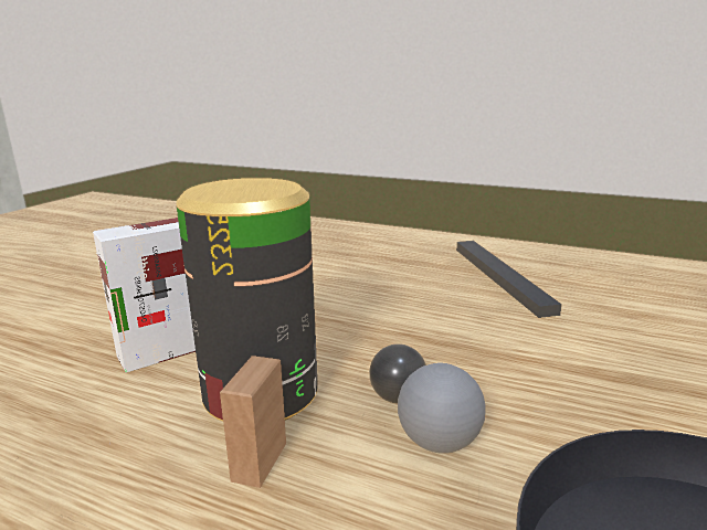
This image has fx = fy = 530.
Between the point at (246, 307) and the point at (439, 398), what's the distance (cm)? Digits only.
9.9
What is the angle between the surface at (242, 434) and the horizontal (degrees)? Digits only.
90
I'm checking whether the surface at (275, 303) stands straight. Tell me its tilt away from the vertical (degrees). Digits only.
0
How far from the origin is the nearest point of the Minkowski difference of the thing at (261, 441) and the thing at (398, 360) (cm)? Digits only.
5.5
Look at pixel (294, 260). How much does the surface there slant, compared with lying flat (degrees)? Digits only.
90
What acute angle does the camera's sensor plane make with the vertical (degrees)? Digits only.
21
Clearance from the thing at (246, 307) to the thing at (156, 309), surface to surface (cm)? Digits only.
3.9
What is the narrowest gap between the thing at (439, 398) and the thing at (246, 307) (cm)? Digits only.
5.2
